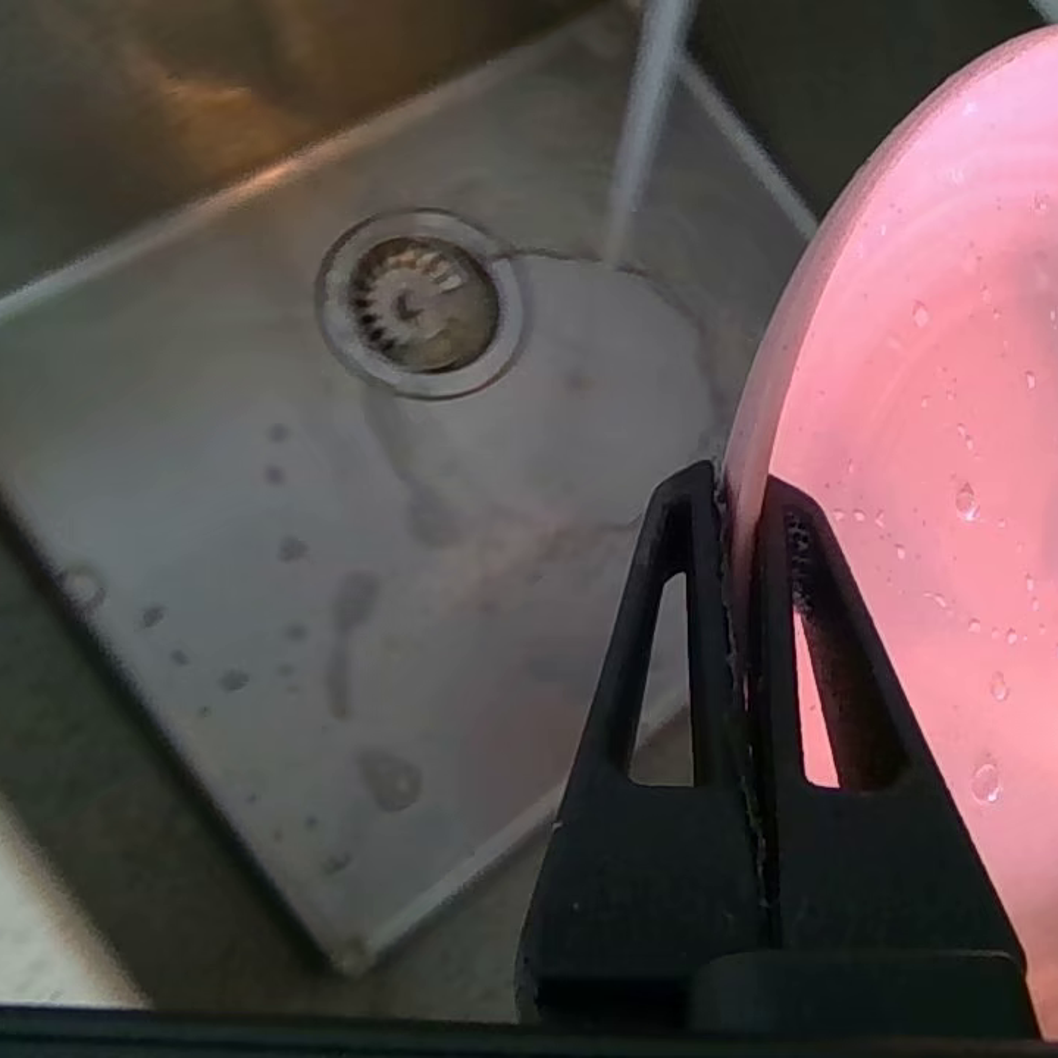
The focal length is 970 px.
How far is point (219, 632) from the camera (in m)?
0.480
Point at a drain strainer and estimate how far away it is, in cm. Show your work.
Location: (422, 291)
Opposite edges: (321, 304), (520, 304)
Span in pixels = 520 - 321 = 199 px
True span ≈ 11.1 cm
Distance = focal length × true span / span in pixels = 970 × 11.1 / 199 = 54.1 cm
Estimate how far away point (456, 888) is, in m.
0.471
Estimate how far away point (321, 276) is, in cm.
54.0
